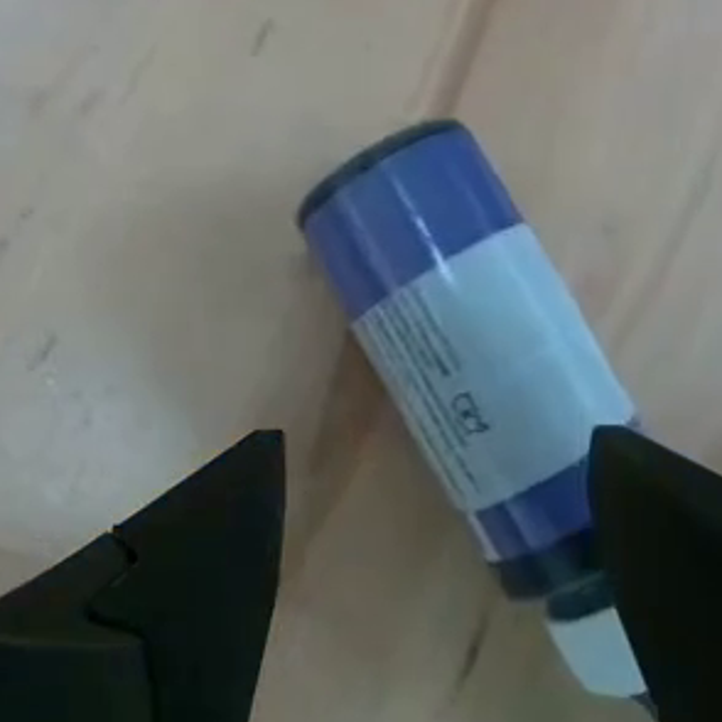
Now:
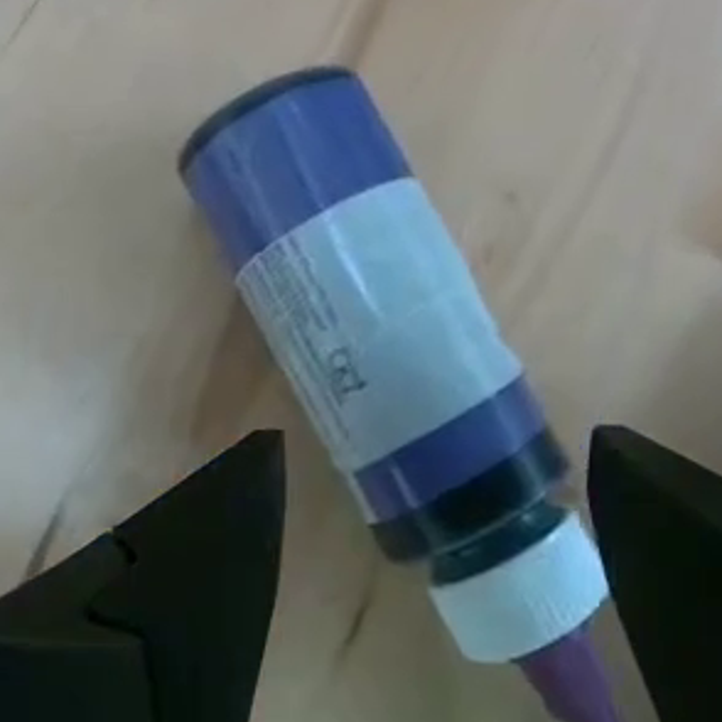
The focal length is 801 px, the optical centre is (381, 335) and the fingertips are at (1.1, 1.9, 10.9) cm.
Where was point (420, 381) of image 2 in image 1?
[543, 423]
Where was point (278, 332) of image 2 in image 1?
[397, 376]
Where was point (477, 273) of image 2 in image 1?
[584, 311]
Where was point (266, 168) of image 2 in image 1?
[383, 222]
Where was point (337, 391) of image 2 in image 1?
[459, 434]
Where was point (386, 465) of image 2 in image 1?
[506, 505]
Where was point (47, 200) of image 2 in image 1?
[168, 253]
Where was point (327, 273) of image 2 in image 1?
[449, 322]
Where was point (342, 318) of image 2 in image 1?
[465, 364]
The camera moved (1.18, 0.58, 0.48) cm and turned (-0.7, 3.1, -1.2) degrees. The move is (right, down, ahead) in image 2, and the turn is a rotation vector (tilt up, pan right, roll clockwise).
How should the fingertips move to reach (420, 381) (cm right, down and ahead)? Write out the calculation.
Match in image 1: (543, 423)
Lens distortion: small
Without the rotation = (543, 423) rotated by (0.7, -3.1, 1.2) degrees = (496, 415)
Disparity in x = 496 - 420 = 76 px
Pixels from centre = 496 - 381 = 115 px
Depth = (focal length * move right - pixels from centre * move ahead) / disparity = (801 * 1.18 - 115 * 0.48) / 76 = (945.18 - 55.2) / 76 = 889.98 / 76 = 11.7 cm
Right of the camera = (x - centre x) * depth / focal length = (420 - 381) * 11.7 / 801 = 0.6 cm
Down from the camera = (y - centre y) * depth / focal length = (381 - 335) * 11.7 / 801 = 0.7 cm
From the fingertips = (right, down, depth) - fingertips = (0.6, 0.7, 11.7) - (1.1, 1.9, 10.9) = (-0.5, -1.2, 0.8) cm
Between the fingers? maybe
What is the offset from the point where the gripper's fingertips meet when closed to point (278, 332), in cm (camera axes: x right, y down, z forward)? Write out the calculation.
Match in image 1: (397, 376)
Lens distortion: small
Without the rotation = (397, 376) rotated by (0.7, -3.1, 1.2) degrees = (353, 366)
Disparity in x = 353 - 278 = 75 px
Pixels from centre = 353 - 381 = -28 px
Depth = (focal length * move right - pixels from centre * move ahead) / disparity = (801 * 1.18 - (-28) * 0.48) / 75 = (945.18 - (-13.44)) / 75 = 958.62 / 75 = 12.8 cm
Right of the camera = (x - centre x) * depth / focal length = (278 - 381) * 12.8 / 801 = -1.6 cm
Down from the camera = (y - centre y) * depth / focal length = (332 - 335) * 12.8 / 801 = 0.0 cm
From the fingertips = (right, down, depth) - fingertips = (-1.6, 0.0, 12.8) - (1.1, 1.9, 10.9) = (-2.7, -1.9, 1.9) cm
Between the fingers? no
